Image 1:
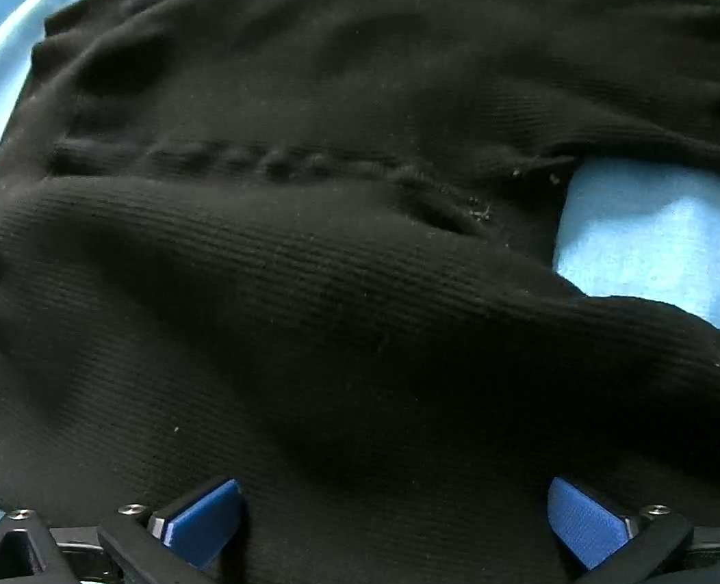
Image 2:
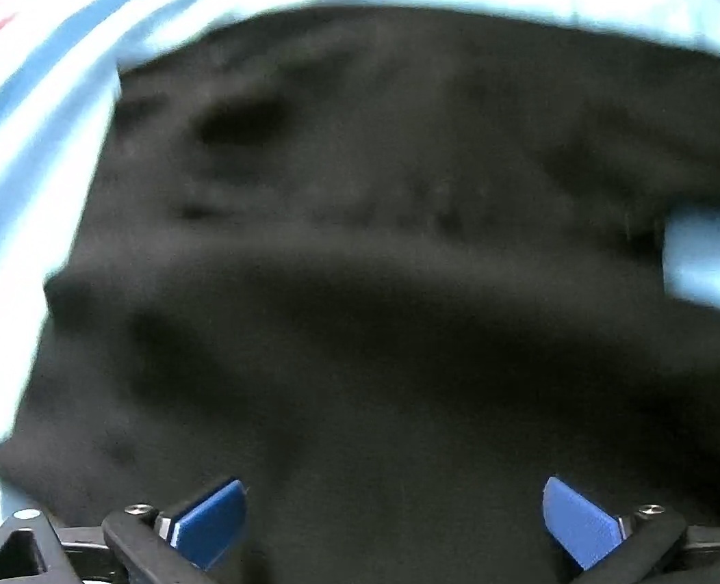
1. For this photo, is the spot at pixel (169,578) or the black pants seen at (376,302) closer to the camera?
The spot at pixel (169,578)
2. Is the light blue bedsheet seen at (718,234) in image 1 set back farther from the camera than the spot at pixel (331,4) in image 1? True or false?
False
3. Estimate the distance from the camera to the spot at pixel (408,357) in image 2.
0.16 meters
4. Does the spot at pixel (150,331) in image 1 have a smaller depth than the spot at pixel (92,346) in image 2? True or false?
True
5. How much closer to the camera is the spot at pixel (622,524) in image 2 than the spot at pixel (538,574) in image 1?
0.03 meters
